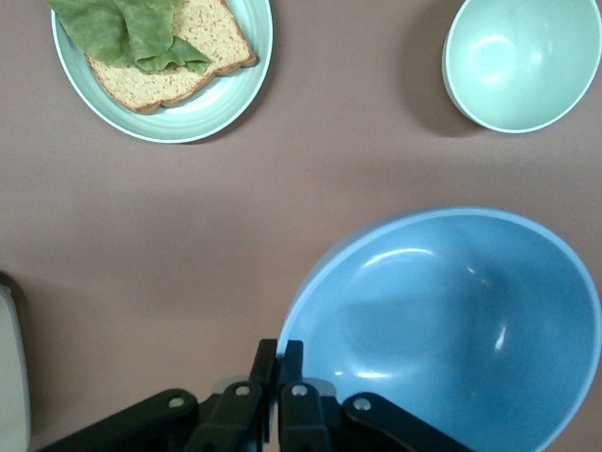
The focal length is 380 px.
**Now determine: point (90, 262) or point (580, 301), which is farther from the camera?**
point (90, 262)

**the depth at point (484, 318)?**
19.1 centimetres

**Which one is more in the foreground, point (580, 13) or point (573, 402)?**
point (573, 402)

